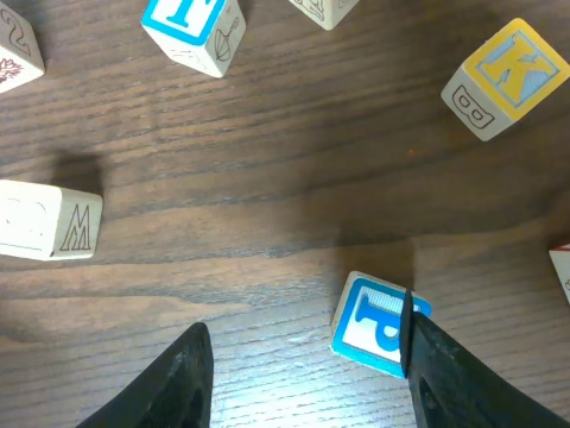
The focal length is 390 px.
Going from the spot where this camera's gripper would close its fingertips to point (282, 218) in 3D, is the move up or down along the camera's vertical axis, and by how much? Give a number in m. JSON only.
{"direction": "up", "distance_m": 0.033}

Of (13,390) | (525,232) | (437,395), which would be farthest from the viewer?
(13,390)

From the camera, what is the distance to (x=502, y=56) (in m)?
0.141

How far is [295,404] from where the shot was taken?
169 millimetres

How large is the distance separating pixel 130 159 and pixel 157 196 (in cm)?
2.3

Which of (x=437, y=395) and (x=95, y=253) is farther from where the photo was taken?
(x=95, y=253)

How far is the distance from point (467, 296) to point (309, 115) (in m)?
0.107

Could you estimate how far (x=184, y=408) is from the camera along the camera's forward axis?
7.9 centimetres

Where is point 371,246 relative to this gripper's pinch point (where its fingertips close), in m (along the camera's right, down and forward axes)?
(0.035, -0.020, 0.076)

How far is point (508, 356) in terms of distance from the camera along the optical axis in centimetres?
16.0

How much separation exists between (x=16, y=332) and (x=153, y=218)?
3.39 inches

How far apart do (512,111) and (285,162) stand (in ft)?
0.308

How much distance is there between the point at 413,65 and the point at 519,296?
11.3 cm

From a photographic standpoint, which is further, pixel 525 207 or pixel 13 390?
pixel 13 390

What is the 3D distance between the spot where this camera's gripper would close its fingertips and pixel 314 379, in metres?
0.084

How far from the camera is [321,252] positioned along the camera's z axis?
0.173 m

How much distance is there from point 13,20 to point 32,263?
0.378ft

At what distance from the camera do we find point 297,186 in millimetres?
177

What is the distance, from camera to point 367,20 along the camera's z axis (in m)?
0.179

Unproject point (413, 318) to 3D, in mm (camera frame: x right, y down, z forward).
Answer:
(31, 25, 91)

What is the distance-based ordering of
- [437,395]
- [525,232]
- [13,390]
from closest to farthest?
[437,395], [525,232], [13,390]

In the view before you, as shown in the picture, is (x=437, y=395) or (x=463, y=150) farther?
(x=463, y=150)

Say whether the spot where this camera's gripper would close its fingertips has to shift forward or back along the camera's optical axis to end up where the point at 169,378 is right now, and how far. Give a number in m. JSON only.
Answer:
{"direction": "back", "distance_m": 0.024}

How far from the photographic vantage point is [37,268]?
0.188 meters

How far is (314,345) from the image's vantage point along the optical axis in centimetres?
17.0

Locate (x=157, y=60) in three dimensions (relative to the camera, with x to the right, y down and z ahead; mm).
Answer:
(-62, -75, 190)

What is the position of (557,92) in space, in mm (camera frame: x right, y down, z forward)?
(122, -55, 166)
